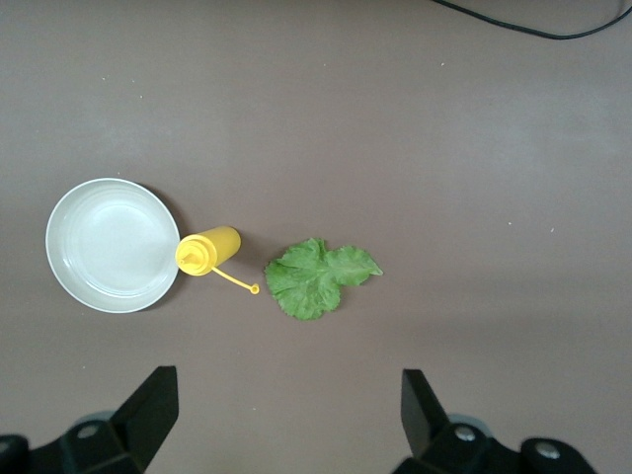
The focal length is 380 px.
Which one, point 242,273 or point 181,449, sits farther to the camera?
point 181,449

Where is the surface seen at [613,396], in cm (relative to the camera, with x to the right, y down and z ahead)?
(45.8, 24.5, 58.8)

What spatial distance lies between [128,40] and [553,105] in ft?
1.993

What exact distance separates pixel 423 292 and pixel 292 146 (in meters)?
0.290

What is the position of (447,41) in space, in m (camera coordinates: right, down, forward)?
(0.180, -0.274, 0.528)

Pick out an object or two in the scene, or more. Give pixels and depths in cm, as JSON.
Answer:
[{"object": "green lettuce leaf", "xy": [318, 279], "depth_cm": 56.1}, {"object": "beige-white plate", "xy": [114, 246], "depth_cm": 57.0}, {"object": "yellow squeeze bottle", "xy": [208, 250], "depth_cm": 42.6}]

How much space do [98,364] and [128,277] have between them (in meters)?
0.157

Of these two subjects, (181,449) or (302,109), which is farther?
(181,449)

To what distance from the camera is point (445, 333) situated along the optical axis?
581 millimetres

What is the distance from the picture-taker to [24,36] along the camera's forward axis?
538 millimetres

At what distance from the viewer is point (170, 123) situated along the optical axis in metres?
0.550

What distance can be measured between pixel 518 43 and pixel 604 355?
0.480 m

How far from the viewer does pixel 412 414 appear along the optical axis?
0.130m

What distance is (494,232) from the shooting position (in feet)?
1.837

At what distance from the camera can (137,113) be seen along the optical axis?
21.60 inches

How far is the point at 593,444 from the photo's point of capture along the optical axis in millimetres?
599

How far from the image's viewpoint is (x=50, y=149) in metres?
0.558

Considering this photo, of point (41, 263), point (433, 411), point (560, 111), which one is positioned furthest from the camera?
point (41, 263)
